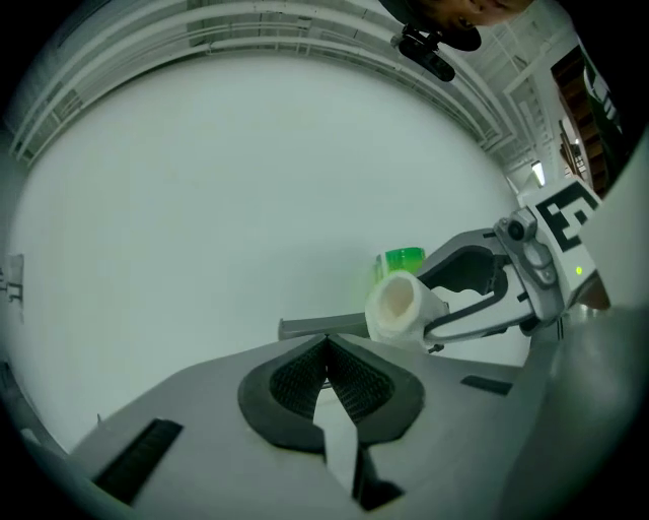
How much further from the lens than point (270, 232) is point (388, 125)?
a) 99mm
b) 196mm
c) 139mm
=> b
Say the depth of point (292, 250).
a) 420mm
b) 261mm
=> b
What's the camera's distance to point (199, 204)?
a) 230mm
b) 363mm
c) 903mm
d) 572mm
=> a
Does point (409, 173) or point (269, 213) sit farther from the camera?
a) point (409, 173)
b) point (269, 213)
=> a
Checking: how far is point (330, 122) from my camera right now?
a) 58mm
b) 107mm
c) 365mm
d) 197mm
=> c
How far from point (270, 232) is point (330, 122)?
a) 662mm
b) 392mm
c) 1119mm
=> b
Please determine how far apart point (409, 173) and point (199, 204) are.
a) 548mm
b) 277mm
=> a
